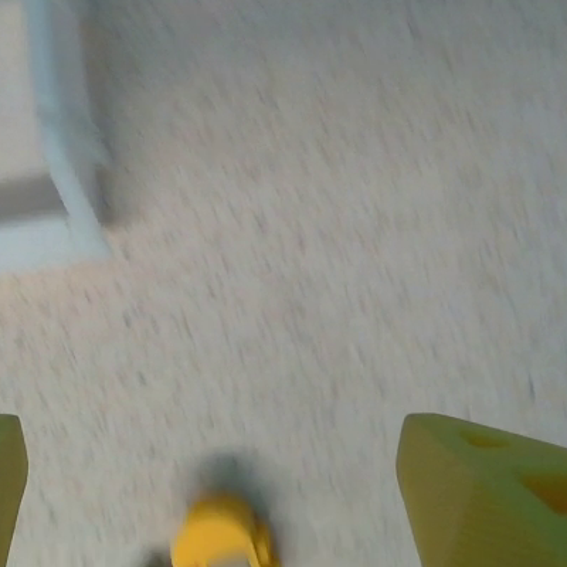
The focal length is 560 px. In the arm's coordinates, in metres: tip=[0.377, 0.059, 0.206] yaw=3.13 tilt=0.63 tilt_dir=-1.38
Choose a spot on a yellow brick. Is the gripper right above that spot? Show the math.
Yellow brick: pixel (221, 535)
Going straight down, the gripper lands at: (265, 362)
Offset right in the picture ≈ -0.020 m
Offset up in the picture ≈ -0.074 m
Picture right, in the arm's axes = (cos(yaw), sin(yaw)) = (cos(3.13), sin(3.13)) = (-1.000, 0.012)
Picture up, in the arm's axes = (-sin(yaw), cos(yaw)) = (-0.012, -1.000)
Move = offset right × picture right + offset up × picture up = -0.020 × (-1.000, 0.012) + (-0.074) × (-0.012, -1.000) = (0.021, 0.074) m
Goal = tip + move = (0.377, 0.059) + (0.021, 0.074) = (0.398, 0.133) m
Distance to move = √(0.021² + 0.074²) = 0.077 m
Lined up (within 0.02 m)? 0.077 ≥ 0.02, so no
